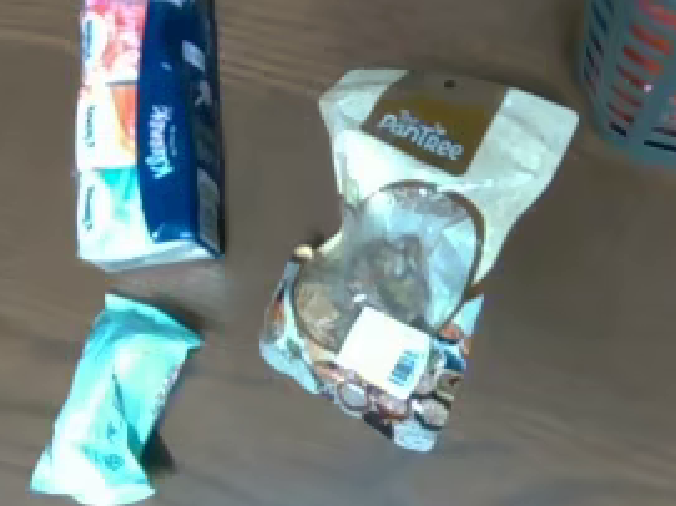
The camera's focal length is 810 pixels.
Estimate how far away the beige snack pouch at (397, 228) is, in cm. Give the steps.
True size ≈ 20.5 cm
Endpoints: (325, 396), (463, 78)
Size in pixels = √((463 − 325)² + (396 − 78)²) = 347 px
Depth = focal length × true size ÷ size in pixels = 810 × 20.5 ÷ 347 = 47.9 cm
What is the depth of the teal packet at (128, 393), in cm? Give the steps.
True size ≈ 11.4 cm
Endpoints: (85, 502), (161, 313)
Size in pixels = √((161 − 85)² + (502 − 313)²) = 204 px
Depth = focal length × true size ÷ size in pixels = 810 × 11.4 ÷ 204 = 45.3 cm
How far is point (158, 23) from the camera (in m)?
0.50
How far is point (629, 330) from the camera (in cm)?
48.0
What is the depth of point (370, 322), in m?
0.46
